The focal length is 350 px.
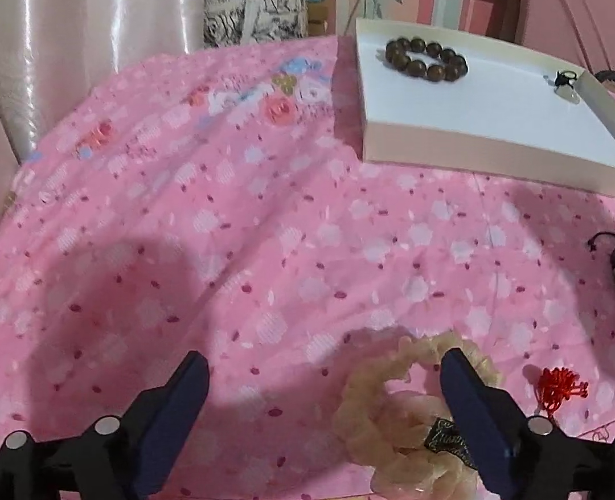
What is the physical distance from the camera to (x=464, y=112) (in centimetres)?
27.9

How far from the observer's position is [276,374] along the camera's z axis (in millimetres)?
151

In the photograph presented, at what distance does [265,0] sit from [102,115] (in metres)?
0.409

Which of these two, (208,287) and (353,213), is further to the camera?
(353,213)

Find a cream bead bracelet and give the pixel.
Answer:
(409, 425)

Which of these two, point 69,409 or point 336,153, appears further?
point 336,153

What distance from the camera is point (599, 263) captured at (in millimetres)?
181

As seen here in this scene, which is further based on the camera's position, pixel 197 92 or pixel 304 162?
pixel 197 92

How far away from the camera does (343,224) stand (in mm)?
201

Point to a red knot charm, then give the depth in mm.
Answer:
(560,385), 128 mm

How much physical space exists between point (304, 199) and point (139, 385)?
136mm

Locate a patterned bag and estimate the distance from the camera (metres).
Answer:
[255,9], 0.506 metres

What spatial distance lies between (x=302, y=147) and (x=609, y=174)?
0.249 m

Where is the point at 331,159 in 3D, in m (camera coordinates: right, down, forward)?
(0.015, -0.059, 0.225)

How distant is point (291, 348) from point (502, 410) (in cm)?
10.4

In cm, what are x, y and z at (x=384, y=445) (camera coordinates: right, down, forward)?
(3.0, 7.6, 12.0)

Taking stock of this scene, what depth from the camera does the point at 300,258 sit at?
185 millimetres

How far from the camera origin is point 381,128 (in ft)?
0.696

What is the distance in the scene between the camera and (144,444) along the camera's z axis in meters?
0.064

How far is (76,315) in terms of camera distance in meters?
0.142
